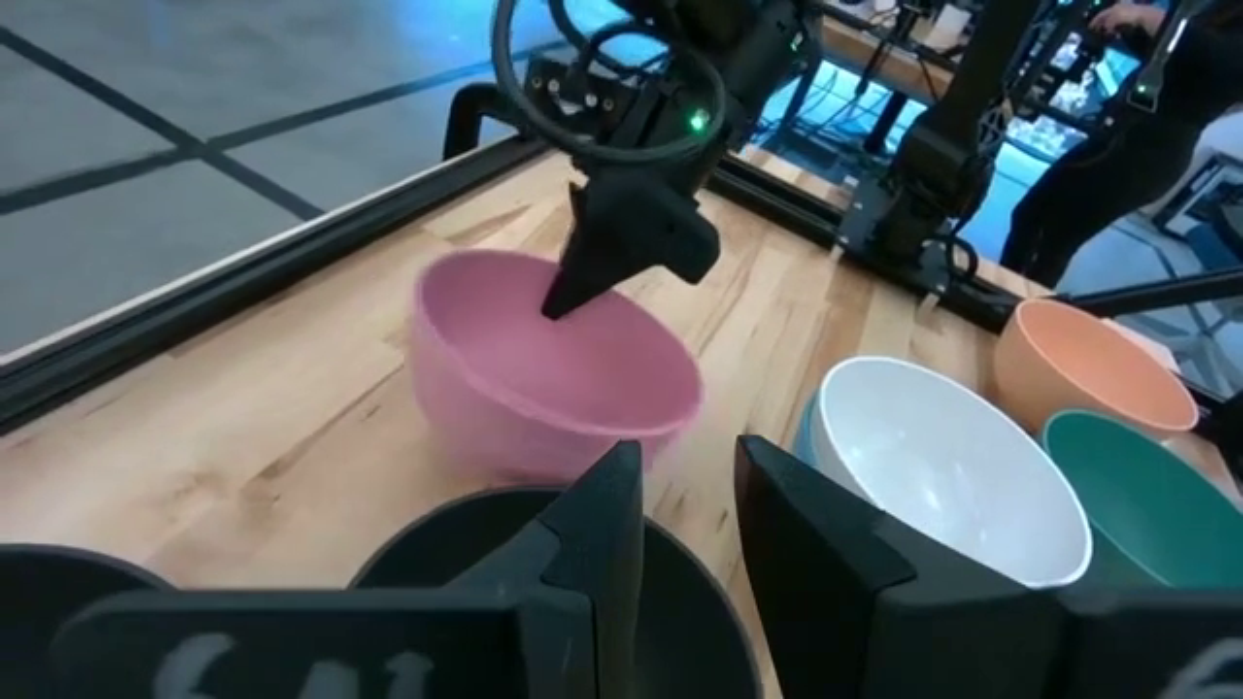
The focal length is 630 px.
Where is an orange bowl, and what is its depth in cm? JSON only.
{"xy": [1080, 346], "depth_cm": 54.8}
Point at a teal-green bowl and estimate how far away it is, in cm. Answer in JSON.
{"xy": [1168, 523], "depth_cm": 43.1}
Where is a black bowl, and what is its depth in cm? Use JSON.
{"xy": [692, 647], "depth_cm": 25.2}
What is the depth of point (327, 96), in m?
2.322
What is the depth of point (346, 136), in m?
2.155
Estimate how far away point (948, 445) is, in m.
0.394
